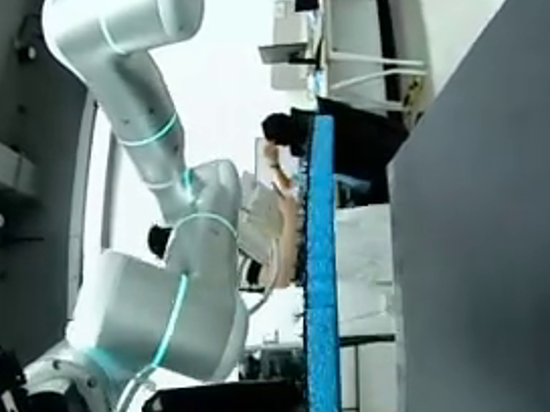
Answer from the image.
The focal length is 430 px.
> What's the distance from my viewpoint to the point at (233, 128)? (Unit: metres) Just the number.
3.586
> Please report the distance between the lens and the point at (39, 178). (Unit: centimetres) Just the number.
308.7
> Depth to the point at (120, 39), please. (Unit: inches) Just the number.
17.0
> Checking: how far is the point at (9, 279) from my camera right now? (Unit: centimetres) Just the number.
293.3
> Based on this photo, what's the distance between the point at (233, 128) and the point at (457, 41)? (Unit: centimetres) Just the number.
194.7
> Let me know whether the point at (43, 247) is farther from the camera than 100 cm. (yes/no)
Yes.
